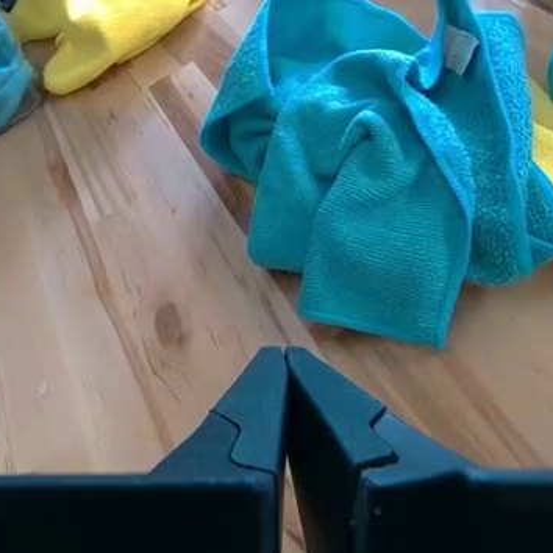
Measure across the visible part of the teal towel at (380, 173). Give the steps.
Physical size ≈ 17.7 cm
Edges: (233, 173), (541, 173)
Size in pixels = 541 − 233 = 308 px
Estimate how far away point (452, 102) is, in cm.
25.6
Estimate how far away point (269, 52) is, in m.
0.318
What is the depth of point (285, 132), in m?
0.274
